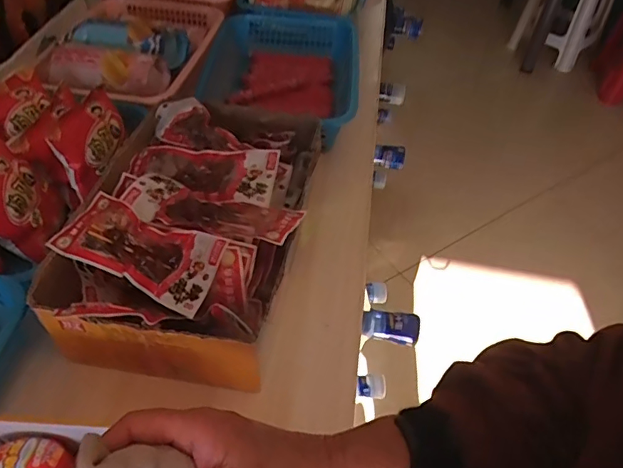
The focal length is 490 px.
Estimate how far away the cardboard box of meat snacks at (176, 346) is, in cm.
59.9
